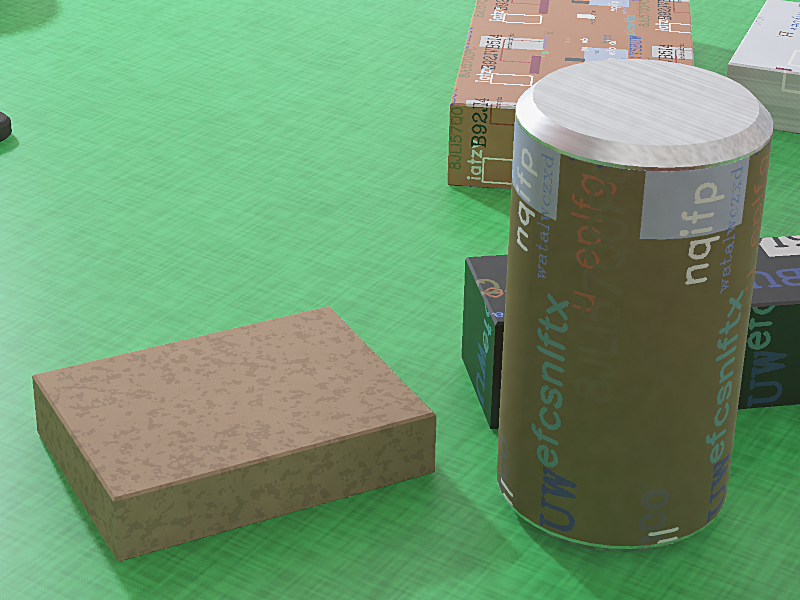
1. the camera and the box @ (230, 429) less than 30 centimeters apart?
no
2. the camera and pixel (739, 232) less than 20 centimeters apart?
no
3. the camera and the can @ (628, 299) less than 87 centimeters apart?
yes
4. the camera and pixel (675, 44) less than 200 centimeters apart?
yes
